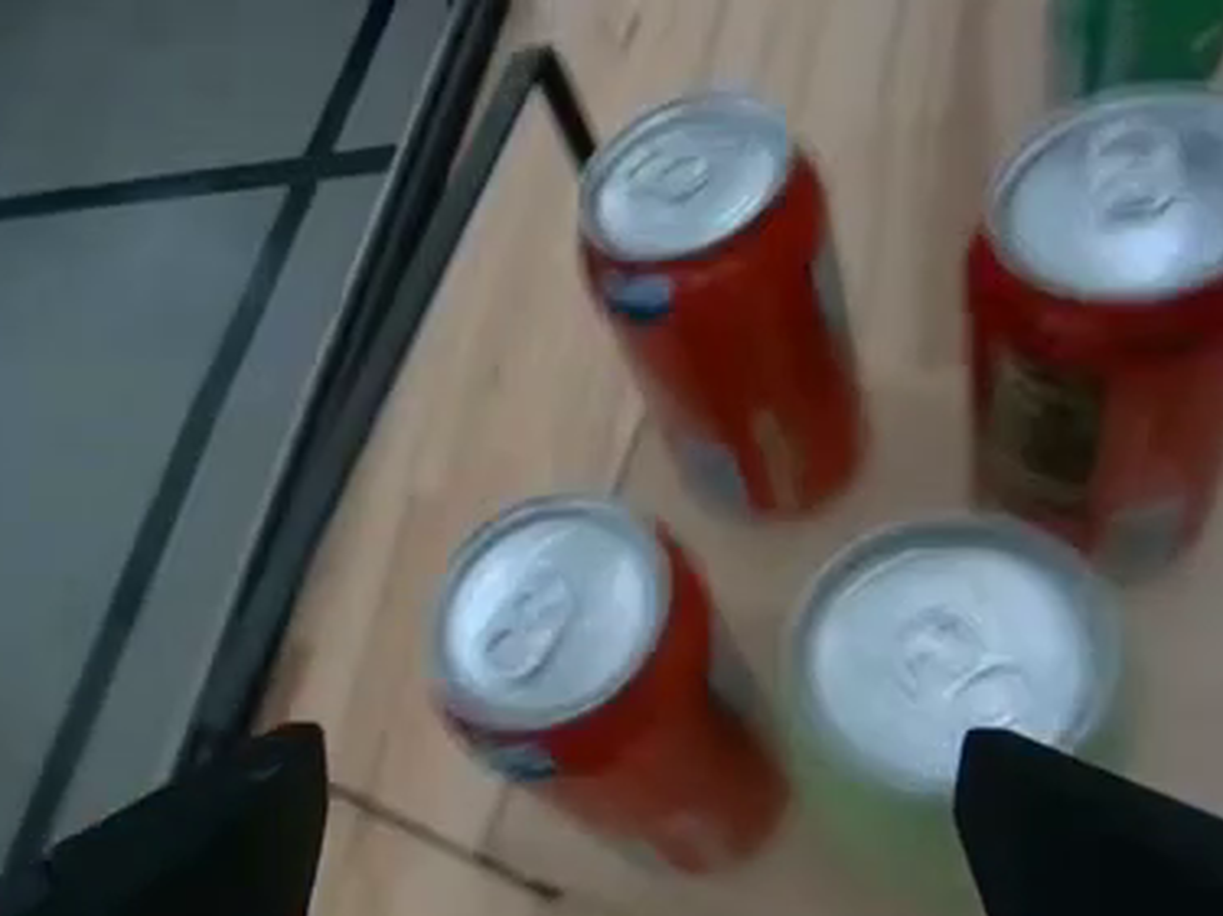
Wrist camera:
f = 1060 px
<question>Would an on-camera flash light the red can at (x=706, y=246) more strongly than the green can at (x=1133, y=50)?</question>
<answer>yes</answer>
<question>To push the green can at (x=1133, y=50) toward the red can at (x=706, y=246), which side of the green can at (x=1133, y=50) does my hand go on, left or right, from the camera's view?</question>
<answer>right</answer>
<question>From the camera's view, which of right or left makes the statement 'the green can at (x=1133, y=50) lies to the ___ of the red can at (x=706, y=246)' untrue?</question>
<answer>left</answer>
